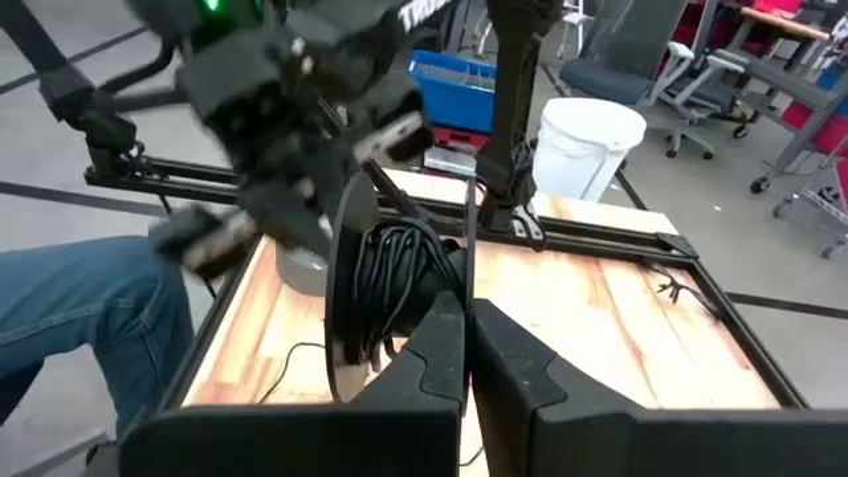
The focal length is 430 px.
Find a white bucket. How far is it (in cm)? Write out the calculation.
Position in the image: (592, 127)
Edge pixels: (538, 140), (624, 156)
Size in the image = √((624 − 538)² + (156 − 140)²) = 87 px
Real size ≈ 37.2 cm
Depth = focal length × real size / size in the image = 430 × 37.2 / 87 = 183.9 cm
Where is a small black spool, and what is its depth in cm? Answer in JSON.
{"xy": [358, 217], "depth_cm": 12.7}
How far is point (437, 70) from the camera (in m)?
2.135
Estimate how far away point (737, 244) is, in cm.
244.7
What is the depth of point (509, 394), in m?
0.070
